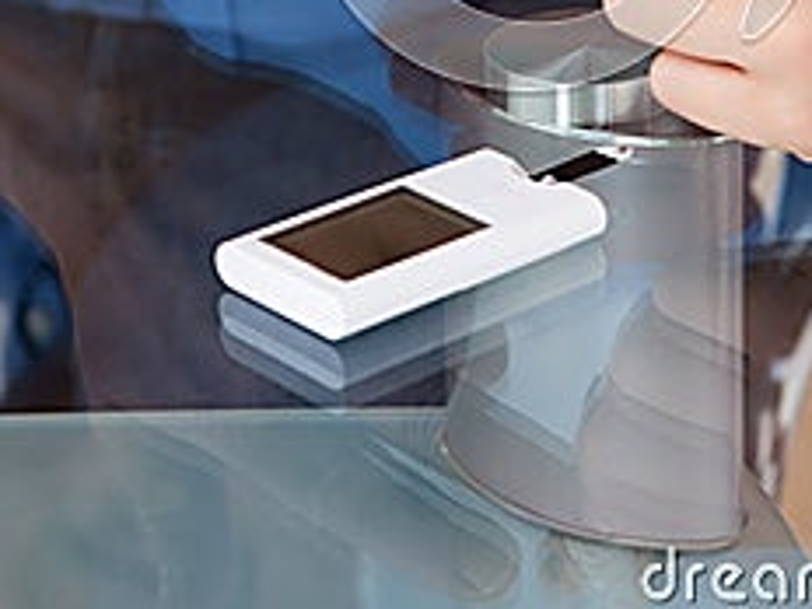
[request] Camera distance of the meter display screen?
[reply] Approximately 954 millimetres
